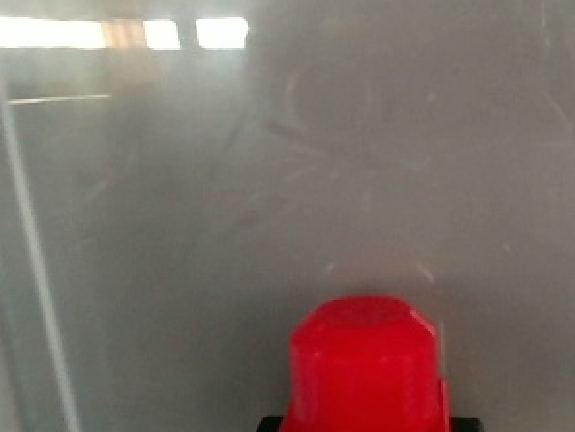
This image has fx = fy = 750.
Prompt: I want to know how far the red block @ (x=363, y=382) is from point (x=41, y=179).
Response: 8.2 cm

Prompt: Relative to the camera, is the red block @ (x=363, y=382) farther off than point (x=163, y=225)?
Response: No

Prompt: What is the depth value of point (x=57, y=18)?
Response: 15.7 cm

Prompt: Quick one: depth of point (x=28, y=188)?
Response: 16.7 cm

